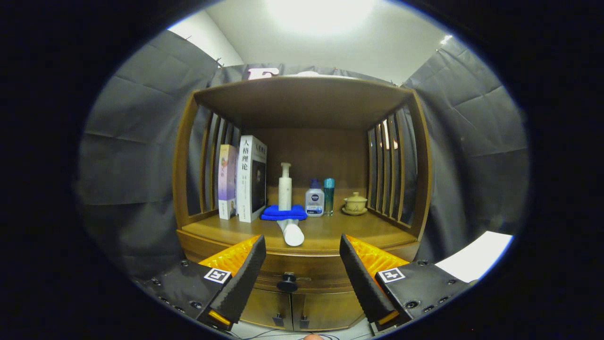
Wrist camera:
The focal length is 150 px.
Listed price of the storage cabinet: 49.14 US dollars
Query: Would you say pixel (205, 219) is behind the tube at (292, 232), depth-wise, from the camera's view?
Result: Yep
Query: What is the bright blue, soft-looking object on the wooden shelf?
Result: It is a folded cloth.
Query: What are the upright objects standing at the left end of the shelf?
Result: They are books.
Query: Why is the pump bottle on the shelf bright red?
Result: The pump bottle is not red; it is white.
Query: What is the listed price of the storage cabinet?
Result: 49.14 US dollars
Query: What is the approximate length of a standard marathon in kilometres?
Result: About 42 kilometres
